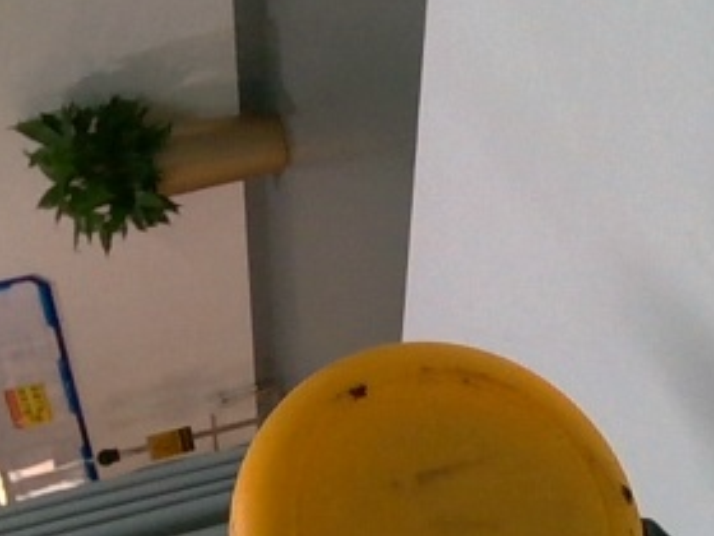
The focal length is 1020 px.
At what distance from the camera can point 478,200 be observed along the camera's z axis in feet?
1.465

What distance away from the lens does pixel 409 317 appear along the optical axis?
57.1 cm

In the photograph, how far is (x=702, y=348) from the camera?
0.306m

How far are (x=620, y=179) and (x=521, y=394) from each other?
256mm

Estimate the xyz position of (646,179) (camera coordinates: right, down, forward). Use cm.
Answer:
(8.9, -2.7, 31.7)

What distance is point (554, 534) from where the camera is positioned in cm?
8.2

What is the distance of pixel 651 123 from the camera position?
310 millimetres

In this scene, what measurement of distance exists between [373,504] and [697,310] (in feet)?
0.804

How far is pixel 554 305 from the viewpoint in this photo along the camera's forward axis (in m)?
0.396

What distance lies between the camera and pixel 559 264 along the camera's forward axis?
384 millimetres

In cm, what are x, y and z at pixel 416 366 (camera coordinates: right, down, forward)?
(0.5, 0.9, 9.0)

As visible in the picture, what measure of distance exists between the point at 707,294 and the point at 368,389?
23.4 centimetres

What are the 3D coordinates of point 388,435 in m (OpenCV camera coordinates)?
(0.003, 0.014, 0.085)

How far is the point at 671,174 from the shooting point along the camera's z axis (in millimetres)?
304

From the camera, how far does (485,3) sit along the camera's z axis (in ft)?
1.311
